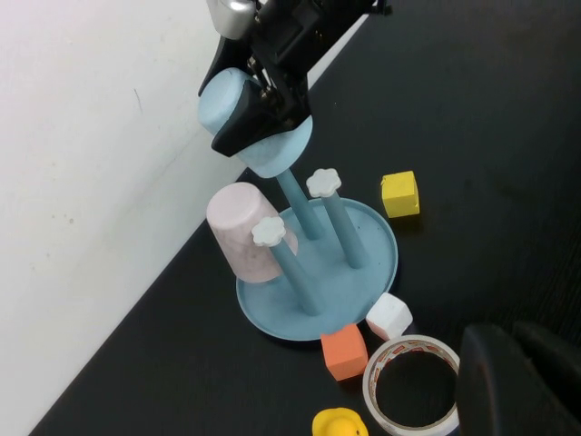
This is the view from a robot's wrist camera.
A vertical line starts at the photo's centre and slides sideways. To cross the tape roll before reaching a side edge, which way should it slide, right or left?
right
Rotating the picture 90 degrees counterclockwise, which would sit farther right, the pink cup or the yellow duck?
the yellow duck
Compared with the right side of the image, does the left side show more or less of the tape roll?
less
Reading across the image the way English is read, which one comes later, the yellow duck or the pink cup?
the yellow duck
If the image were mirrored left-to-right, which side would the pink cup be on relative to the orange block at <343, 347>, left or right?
right
